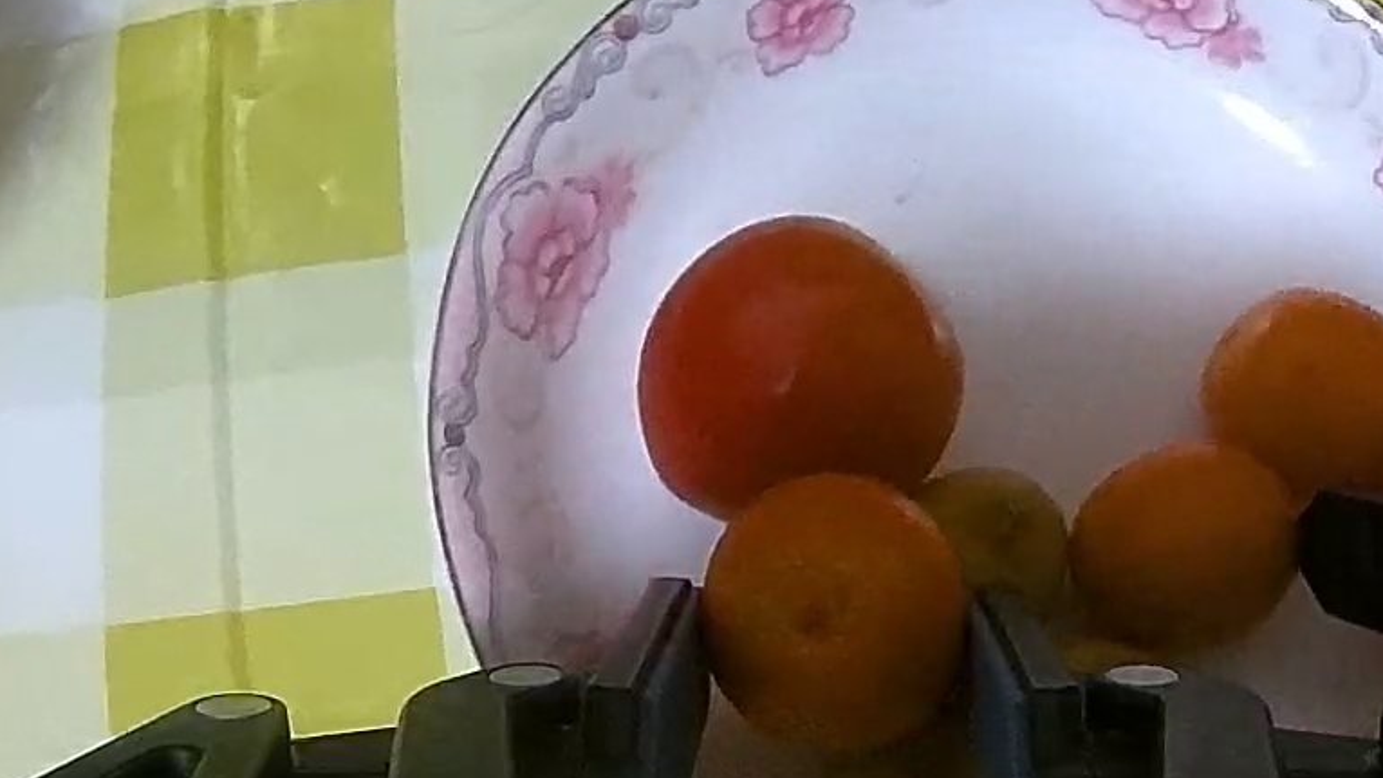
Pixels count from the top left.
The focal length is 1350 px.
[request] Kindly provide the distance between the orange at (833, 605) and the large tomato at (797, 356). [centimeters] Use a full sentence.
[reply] The 3D distance between the orange at (833, 605) and the large tomato at (797, 356) comes to 4.0 centimeters.
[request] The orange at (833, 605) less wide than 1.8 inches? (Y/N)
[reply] Y
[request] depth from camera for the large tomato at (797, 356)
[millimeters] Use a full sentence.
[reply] The range from the camera to the large tomato at (797, 356) is 168 millimeters.
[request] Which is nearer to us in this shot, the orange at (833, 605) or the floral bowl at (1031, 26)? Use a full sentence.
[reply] Of the floral bowl at (1031, 26) and the orange at (833, 605), the one nearer the lens is the orange.
